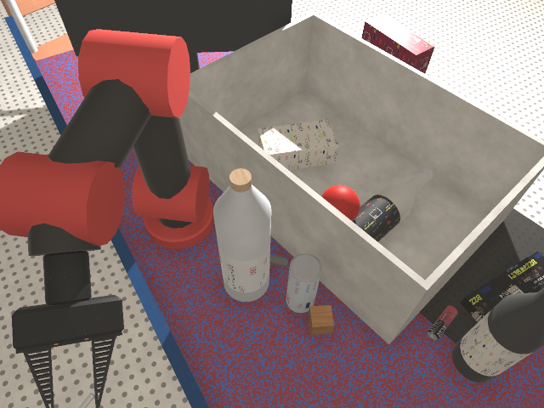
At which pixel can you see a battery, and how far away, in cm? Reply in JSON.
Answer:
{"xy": [442, 323], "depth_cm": 77.4}

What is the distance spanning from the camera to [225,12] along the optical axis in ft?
3.173

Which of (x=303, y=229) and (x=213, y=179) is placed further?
(x=213, y=179)

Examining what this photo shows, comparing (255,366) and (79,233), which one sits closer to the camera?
(79,233)

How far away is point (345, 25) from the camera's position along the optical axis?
8.453ft

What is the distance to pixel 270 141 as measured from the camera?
975mm

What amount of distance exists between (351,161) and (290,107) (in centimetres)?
23.4

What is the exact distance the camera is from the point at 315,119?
3.654 feet

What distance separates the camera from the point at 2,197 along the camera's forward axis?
51.2cm

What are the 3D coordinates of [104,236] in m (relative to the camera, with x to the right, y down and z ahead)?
(-0.217, 0.042, 0.561)

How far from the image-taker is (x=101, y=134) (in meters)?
0.547

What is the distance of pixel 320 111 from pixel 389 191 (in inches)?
13.76

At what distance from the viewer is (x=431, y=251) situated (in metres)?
0.884

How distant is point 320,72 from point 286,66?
99mm

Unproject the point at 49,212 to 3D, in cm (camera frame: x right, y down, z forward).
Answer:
(-26.2, 1.0, 51.1)

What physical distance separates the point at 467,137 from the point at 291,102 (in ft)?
1.515

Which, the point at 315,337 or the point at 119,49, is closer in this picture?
the point at 119,49

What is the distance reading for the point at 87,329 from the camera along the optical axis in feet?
1.740

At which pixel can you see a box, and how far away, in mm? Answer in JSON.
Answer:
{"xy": [300, 144], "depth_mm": 972}
